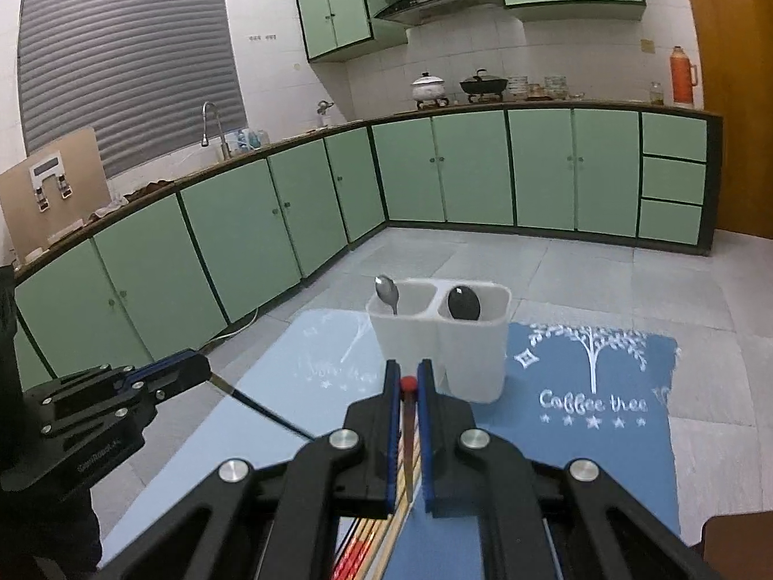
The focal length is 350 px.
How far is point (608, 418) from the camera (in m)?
0.327
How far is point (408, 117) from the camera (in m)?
2.018
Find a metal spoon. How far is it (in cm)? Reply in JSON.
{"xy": [385, 289], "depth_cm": 41.5}
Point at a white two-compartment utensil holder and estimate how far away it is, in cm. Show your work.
Pixel: (465, 354)
Edge pixels: (376, 333), (505, 344)
Size in pixels = √((505 − 376)² + (344 − 333)²) = 129 px
Actual size ≈ 14.0 cm
Distance from the camera = focal length × actual size / size in pixels = 350 × 14.0 / 129 = 38.0 cm
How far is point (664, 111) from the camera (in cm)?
122.5
